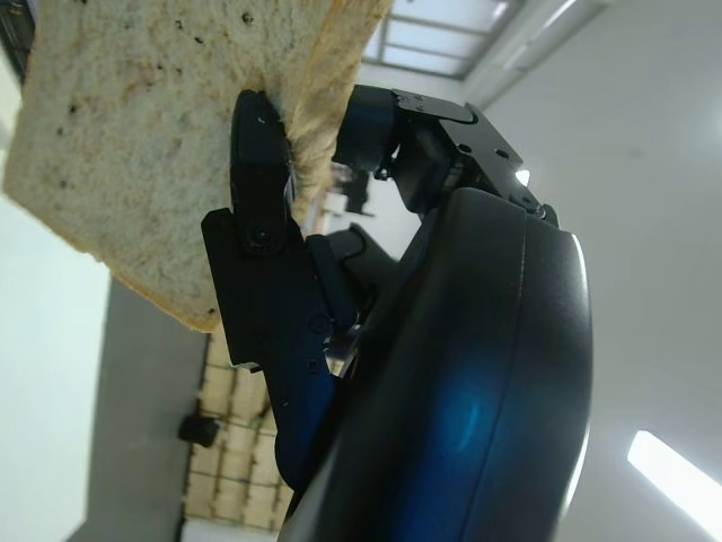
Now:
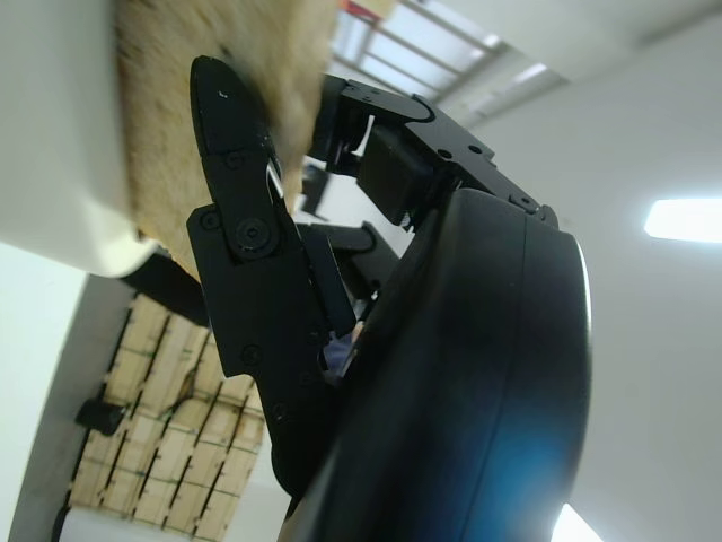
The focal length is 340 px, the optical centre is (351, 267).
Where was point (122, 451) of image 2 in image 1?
[223, 460]
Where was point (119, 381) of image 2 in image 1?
[210, 395]
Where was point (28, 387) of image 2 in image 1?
[76, 352]
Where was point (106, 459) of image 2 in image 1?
[211, 469]
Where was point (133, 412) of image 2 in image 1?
[227, 423]
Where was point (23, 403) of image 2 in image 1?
[73, 366]
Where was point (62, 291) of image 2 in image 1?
[92, 267]
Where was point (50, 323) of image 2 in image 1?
[85, 294]
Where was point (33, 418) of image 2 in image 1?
[88, 384]
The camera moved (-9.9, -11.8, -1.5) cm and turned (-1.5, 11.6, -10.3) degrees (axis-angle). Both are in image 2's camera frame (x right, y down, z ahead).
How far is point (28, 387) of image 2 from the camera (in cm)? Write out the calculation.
Same point in image 1: (76, 352)
Lens distortion: too large to triangulate
Depth ≈ 40.7 cm
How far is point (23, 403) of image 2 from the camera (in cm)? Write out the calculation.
Same point in image 1: (73, 366)
Lens distortion: too large to triangulate
Depth ≈ 40.6 cm
